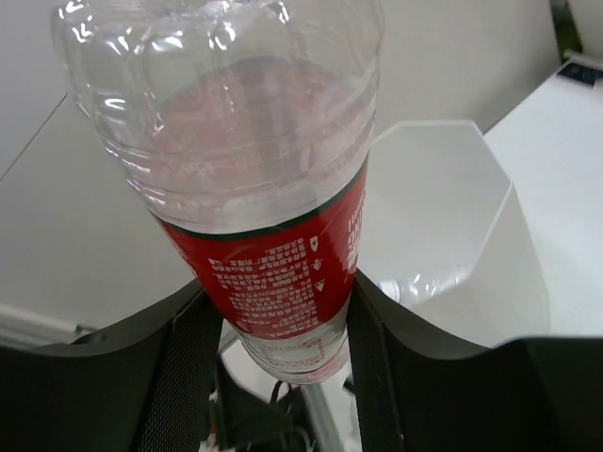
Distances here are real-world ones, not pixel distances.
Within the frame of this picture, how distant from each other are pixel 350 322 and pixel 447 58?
2.038 feet

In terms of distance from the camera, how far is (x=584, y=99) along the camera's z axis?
589 millimetres

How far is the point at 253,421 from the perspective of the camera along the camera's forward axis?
400 mm

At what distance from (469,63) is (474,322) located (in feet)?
1.615

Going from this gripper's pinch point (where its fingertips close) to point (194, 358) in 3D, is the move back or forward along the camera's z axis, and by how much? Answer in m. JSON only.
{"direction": "back", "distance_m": 0.044}

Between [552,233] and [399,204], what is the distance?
0.829 feet

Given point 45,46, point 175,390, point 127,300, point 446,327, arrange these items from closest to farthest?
point 175,390 < point 446,327 < point 45,46 < point 127,300

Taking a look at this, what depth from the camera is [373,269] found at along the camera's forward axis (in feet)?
1.562

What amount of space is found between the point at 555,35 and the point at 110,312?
38.91 inches

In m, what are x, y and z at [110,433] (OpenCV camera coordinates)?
(-0.034, 0.036, 0.065)

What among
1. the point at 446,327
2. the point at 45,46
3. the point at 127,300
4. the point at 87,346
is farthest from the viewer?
the point at 127,300

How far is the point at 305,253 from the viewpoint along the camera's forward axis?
8.8cm

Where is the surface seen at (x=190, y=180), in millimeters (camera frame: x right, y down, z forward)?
(-22, -10, 73)

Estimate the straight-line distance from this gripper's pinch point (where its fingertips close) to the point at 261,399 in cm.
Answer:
31.8

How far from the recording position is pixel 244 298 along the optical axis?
9.8 centimetres

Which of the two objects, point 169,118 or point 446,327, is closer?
point 169,118

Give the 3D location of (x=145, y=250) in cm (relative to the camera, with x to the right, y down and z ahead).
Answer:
(-28.6, 3.5, 67.4)

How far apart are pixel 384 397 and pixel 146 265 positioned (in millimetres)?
691

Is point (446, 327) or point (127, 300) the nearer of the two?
point (446, 327)

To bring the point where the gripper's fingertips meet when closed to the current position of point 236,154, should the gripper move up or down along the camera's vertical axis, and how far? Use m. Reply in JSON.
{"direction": "up", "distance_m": 0.031}

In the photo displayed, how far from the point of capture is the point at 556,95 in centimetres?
62.5

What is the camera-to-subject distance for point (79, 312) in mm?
720

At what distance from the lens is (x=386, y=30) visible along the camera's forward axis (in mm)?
551

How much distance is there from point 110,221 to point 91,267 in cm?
11.2

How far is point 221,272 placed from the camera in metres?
0.091

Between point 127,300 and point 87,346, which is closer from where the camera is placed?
point 87,346

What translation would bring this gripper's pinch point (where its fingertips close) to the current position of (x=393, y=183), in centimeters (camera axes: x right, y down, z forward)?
(11.8, -7.6, 30.0)
